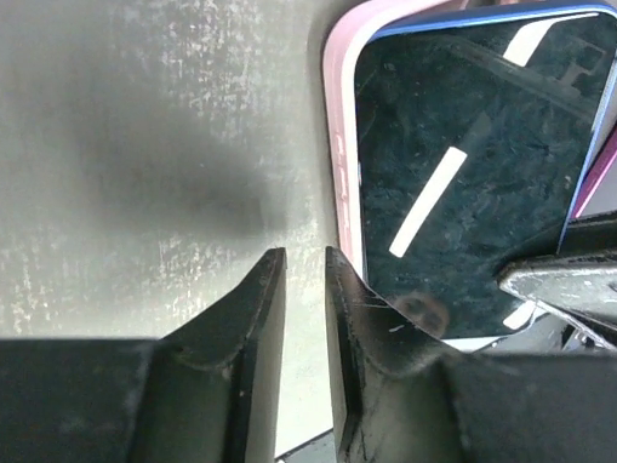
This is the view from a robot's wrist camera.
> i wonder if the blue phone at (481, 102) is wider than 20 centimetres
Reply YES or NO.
NO
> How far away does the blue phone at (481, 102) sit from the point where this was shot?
13.4 centimetres
